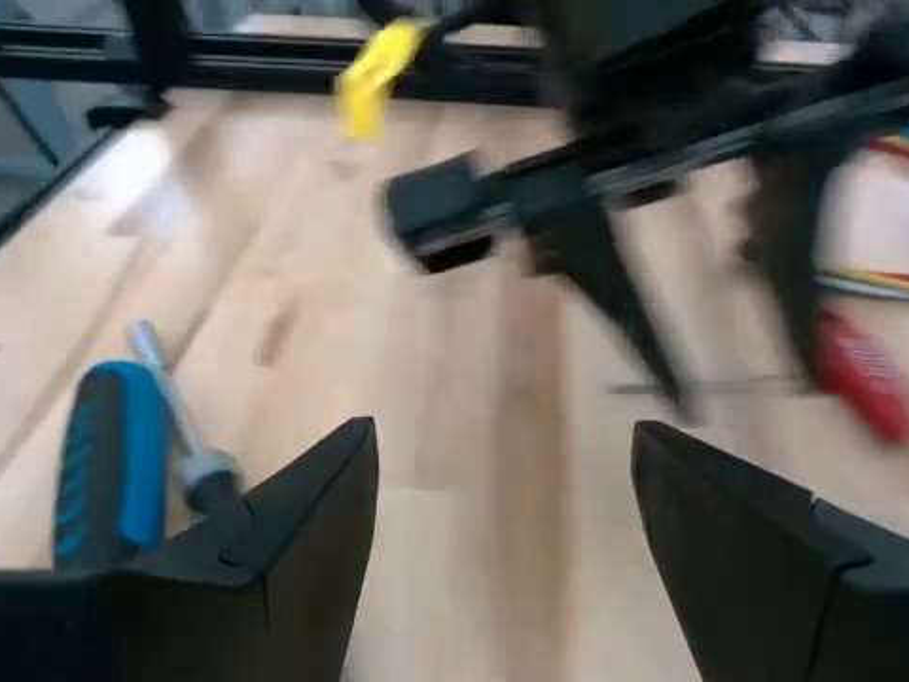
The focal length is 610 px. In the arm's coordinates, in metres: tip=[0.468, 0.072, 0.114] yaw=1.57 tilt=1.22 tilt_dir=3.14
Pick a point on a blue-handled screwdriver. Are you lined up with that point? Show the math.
Blue-handled screwdriver: at (118, 470)
Spot straight below the gripper: below the picture
Offset right in the picture ≈ -0.121 m
Offset up in the picture ≈ 0.055 m
Picture right, in the arm's axes = (cos(yaw), sin(yaw)) = (cos(1.57), sin(1.57)) = (0.001, 1.000)
Picture up, in the arm's axes = (-sin(yaw), cos(yaw)) = (-1.000, 0.001)
Move = offset right × picture right + offset up × picture up = -0.121 × (0.001, 1.000) + 0.055 × (-1.000, 0.001) = (-0.055, -0.121) m
New position = tip + move = (0.468, 0.072) + (-0.055, -0.121) = (0.413, -0.049) m
Length of the move = √((-0.055)² + (-0.121)²) = 0.133 m
Lined up (within 0.02 m)? 0.133 ≥ 0.02, so no
